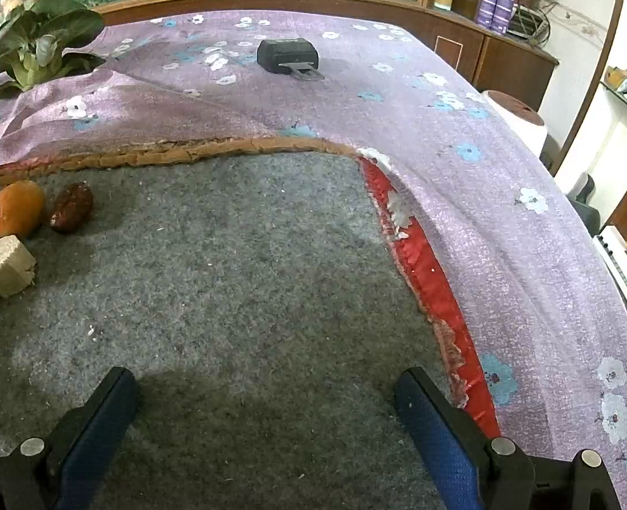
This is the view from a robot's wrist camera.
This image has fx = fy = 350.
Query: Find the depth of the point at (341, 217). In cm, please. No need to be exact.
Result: 16 cm
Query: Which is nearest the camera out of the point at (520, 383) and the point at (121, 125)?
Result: the point at (520, 383)
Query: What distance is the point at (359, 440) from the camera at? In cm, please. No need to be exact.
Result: 10 cm
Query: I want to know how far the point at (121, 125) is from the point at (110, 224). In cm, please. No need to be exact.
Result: 11 cm
